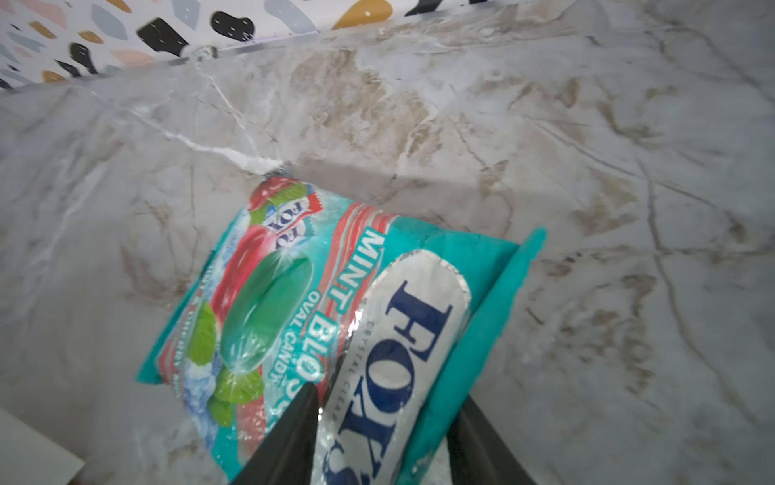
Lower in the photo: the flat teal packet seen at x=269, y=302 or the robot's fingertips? the robot's fingertips
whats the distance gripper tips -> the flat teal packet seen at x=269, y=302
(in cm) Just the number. 5.3
